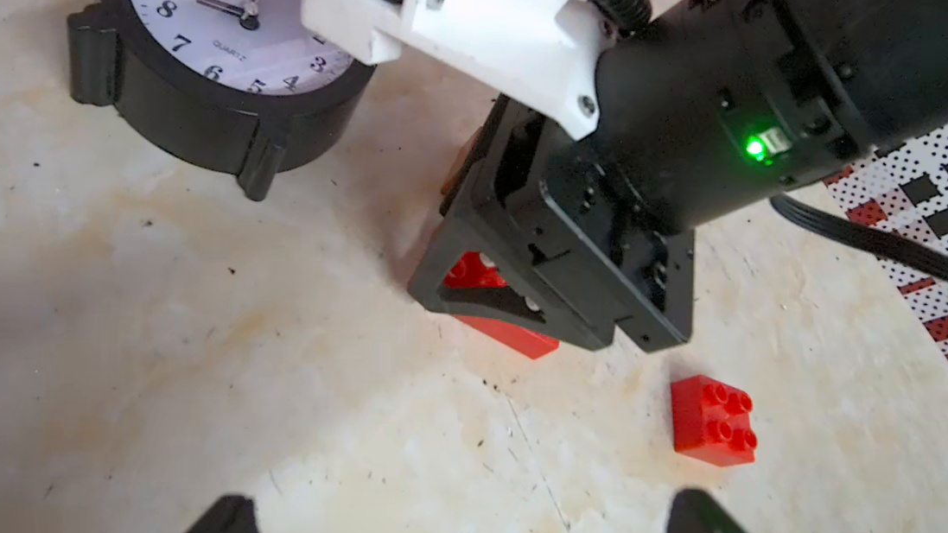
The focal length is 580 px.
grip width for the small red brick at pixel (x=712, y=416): 1.5 inches
